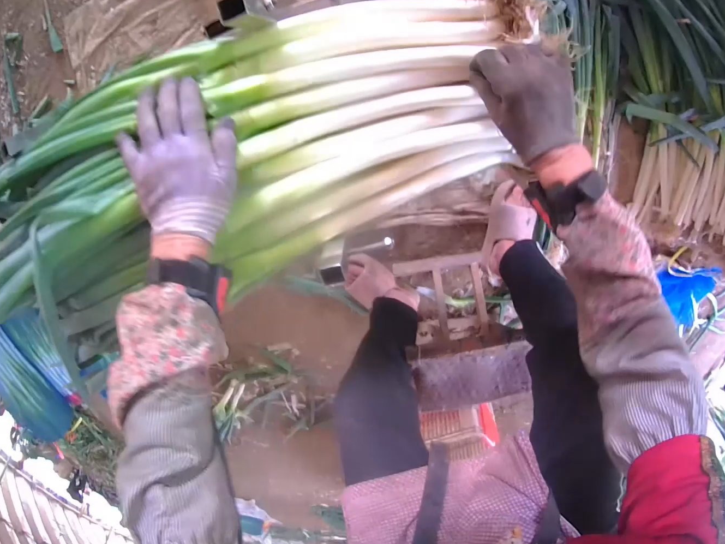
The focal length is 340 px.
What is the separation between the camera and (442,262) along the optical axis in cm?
79.5

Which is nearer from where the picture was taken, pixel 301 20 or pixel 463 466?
pixel 301 20

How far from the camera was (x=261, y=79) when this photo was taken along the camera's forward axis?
276mm

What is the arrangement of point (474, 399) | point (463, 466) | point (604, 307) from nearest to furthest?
point (604, 307), point (463, 466), point (474, 399)

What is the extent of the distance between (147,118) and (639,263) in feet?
1.535

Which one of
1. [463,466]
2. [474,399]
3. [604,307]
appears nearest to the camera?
[604,307]

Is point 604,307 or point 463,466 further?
point 463,466

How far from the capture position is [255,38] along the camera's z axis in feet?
0.876

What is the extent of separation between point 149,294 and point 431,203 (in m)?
0.634

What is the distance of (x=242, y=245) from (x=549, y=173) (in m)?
0.316

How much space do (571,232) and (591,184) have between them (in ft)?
0.153

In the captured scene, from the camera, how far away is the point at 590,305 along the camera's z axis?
0.839ft

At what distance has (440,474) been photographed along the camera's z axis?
0.435 m

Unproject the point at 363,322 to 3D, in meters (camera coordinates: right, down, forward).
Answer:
(0.003, 0.147, 0.972)

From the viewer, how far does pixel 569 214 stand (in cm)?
25.9

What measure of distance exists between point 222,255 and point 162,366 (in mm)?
160

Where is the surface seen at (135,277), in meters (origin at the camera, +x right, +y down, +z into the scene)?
(-0.261, 0.010, 0.321)

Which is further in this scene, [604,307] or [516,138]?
[516,138]

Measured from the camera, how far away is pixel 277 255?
0.367m

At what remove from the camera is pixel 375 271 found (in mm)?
832

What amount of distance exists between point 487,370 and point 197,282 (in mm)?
647

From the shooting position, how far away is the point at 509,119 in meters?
0.262

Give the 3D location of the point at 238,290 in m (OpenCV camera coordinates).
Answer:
(-0.146, 0.023, 0.377)
